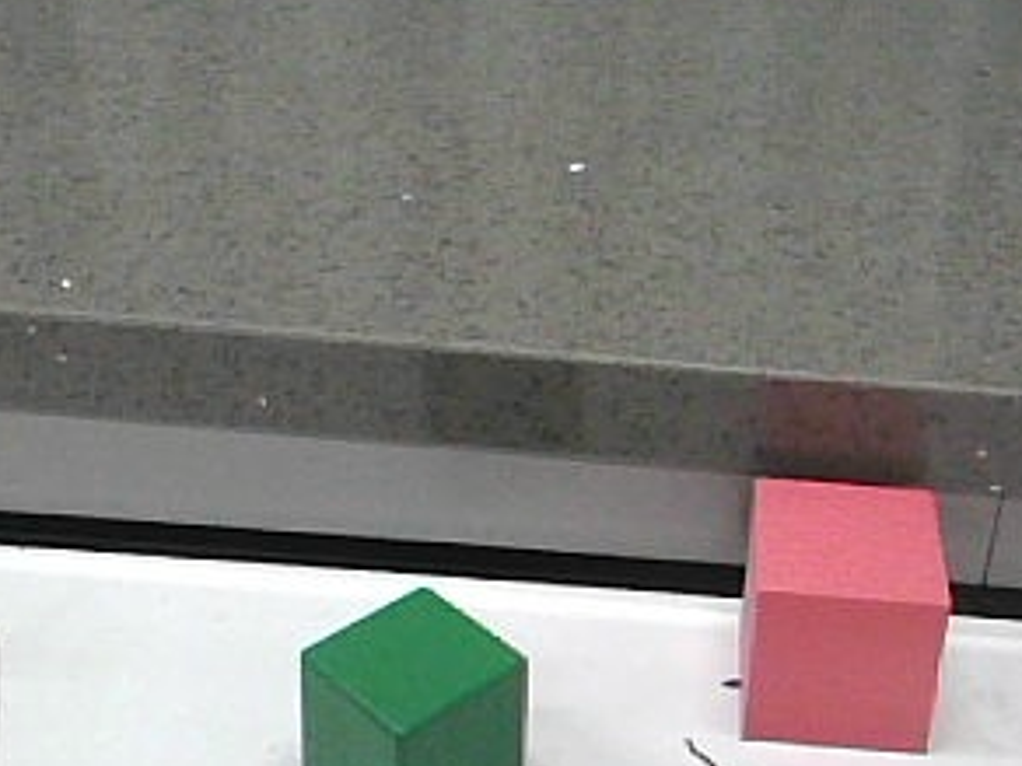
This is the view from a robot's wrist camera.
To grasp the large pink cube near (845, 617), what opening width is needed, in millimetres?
61 mm
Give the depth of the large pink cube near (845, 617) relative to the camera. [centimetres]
51.8 cm
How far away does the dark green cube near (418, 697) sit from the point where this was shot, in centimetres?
48.1 cm
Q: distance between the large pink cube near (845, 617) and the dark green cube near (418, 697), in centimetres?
13.0 cm
